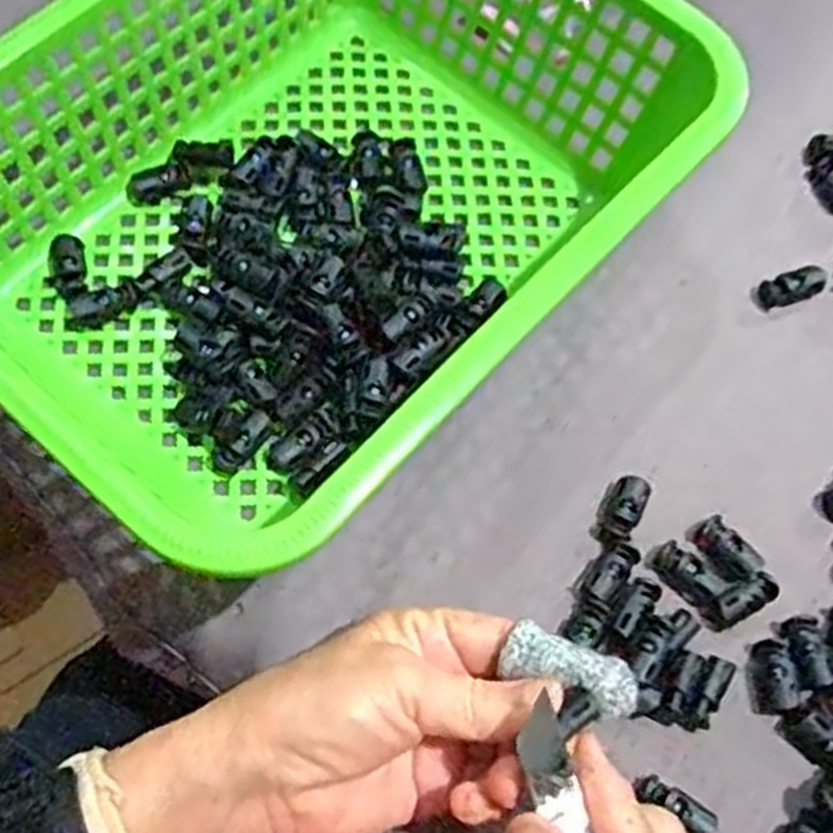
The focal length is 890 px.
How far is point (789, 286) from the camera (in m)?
0.392
